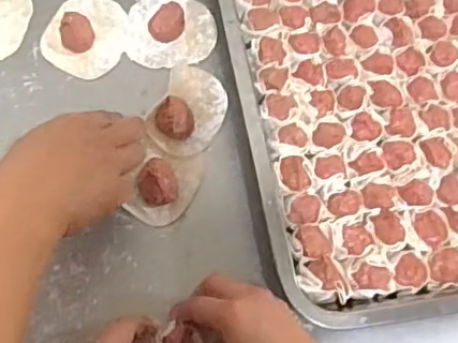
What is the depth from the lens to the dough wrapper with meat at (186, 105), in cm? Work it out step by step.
Opposite edges: (209, 73), (166, 154)
Physical span parallel to the image plane ≈ 8.1 cm
Span in pixels = √((209 - 166)² + (154 - 73)²) = 92 px
Focal length ≈ 620 px
Depth = focal length × physical span / span in pixels = 620 × 8.1 / 92 = 54.6 cm
